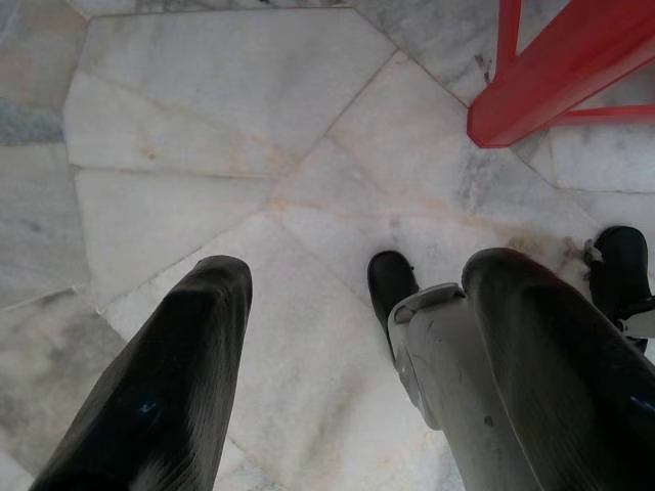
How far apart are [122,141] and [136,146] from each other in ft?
0.083

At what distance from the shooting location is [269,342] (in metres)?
0.650

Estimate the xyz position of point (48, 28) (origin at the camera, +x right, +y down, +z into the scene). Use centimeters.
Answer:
(-44.5, -34.4, 65.5)

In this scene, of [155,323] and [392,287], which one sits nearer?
[155,323]

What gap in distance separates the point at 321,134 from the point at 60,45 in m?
0.440

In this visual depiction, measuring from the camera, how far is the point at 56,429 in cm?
69.7

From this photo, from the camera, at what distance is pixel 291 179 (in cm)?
63.6

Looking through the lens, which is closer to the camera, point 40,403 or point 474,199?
point 474,199

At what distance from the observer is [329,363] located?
0.641 m

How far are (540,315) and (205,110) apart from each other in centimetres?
65.0

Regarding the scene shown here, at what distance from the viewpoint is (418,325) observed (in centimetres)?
29.9

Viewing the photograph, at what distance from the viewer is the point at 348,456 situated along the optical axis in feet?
2.119

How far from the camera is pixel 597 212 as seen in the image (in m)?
0.609

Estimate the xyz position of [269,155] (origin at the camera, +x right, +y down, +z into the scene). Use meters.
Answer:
(-0.092, -0.136, 0.636)

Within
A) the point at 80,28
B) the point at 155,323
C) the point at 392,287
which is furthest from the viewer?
the point at 80,28

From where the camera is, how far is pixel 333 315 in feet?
2.096

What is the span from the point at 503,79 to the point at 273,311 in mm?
451

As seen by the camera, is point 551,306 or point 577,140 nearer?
point 551,306

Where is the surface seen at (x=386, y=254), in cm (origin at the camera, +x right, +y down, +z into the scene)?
(8.4, 1.4, 61.5)

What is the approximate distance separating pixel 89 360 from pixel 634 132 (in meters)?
0.914

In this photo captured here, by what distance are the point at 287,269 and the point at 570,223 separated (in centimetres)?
43.0

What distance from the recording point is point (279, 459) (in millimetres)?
658

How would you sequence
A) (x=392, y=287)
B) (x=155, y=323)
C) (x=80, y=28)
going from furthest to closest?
(x=80, y=28), (x=392, y=287), (x=155, y=323)
